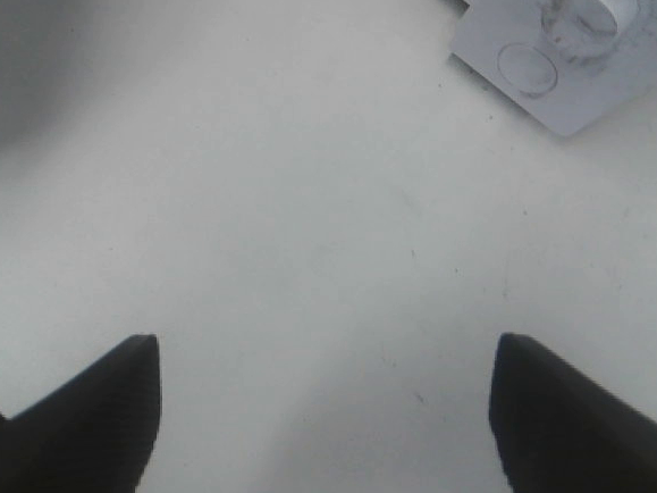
Relative to the camera, pixel (166, 233) sits at a depth of 0.32m.
The camera sees pixel (115, 140) at a depth of 0.32m.
The distance of pixel (115, 140) from pixel (352, 406) is about 0.20m.
Seen from the camera, pixel (352, 406) lies at a depth of 0.31m.
The distance of pixel (498, 378) from pixel (129, 297) is about 0.23m.
